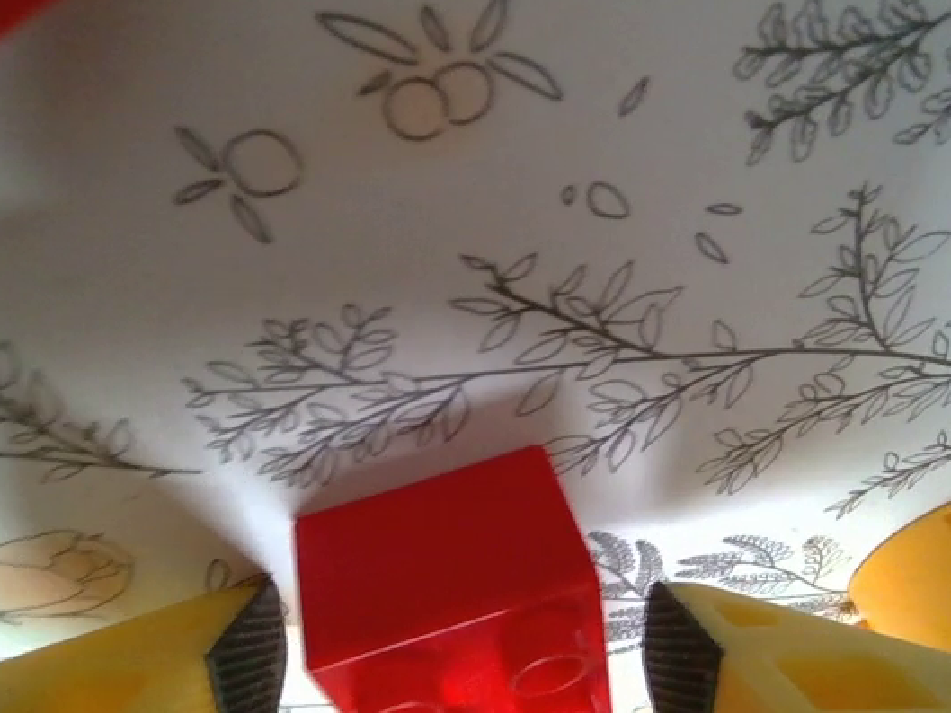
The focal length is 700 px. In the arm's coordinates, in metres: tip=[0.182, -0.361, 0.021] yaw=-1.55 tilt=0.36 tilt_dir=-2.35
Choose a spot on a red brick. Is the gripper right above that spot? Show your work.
Red brick: at (453, 618)
Going straight down, the gripper lands at: (463, 614)
Offset right in the image ~ -0.004 m
Offset up in the image ~ 0.019 m
Image right, in the arm's axes = (cos(yaw), sin(yaw)) = (cos(-1.55), sin(-1.55)) = (0.021, -1.000)
Image up, in the arm's axes = (-sin(yaw), cos(yaw)) = (1.000, 0.021)
Move = offset right * image right + offset up * image up = -0.004 * (0.021, -1.000) + 0.019 * (1.000, 0.021) = (0.019, 0.004) m
New position = tip + move = (0.182, -0.361) + (0.019, 0.004) = (0.201, -0.357) m
Length of the move = sqrt(0.019**2 + 0.004**2) = 0.019 m
Lined up (within 0.02 m)? 0.019 < 0.02, so yes
